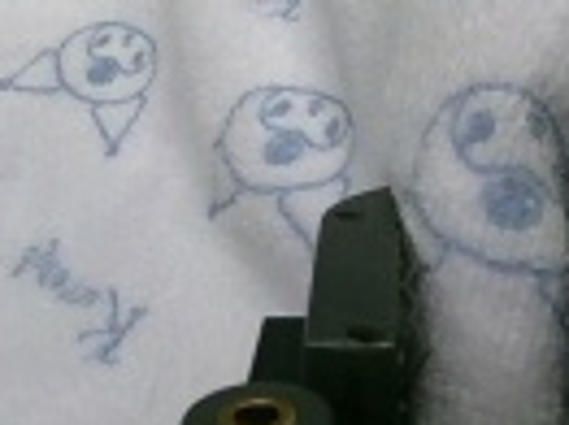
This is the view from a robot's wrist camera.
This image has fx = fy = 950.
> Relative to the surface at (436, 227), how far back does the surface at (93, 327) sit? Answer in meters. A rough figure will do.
About 0.04 meters.
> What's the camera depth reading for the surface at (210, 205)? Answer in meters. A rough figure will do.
About 0.13 meters.
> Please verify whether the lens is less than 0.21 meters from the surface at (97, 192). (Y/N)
Y.
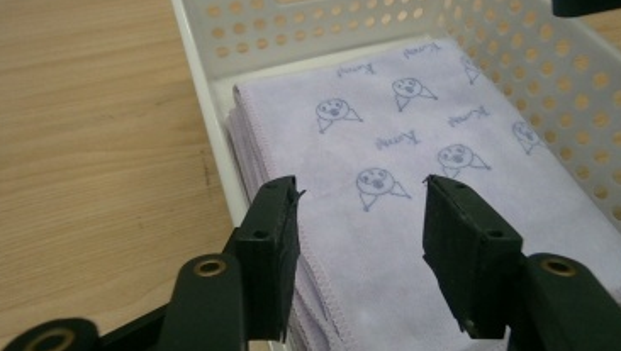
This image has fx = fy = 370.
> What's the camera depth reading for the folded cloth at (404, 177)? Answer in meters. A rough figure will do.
About 0.21 meters.
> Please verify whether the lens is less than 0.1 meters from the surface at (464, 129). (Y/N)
N.
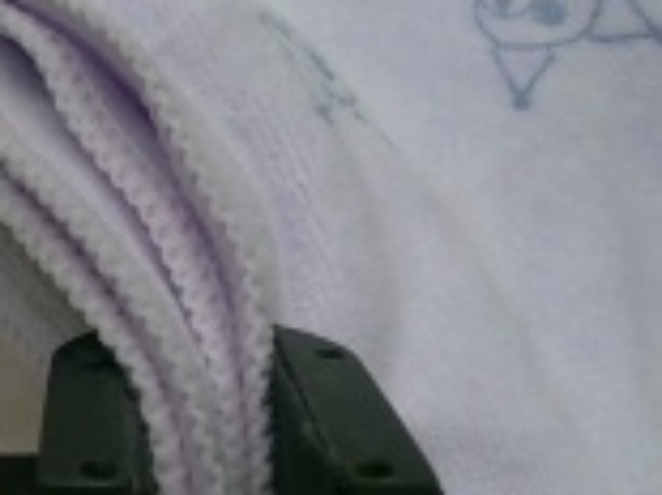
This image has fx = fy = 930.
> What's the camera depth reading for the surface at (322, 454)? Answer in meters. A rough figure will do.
About 0.08 meters.
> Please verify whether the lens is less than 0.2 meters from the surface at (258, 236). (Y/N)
Y.
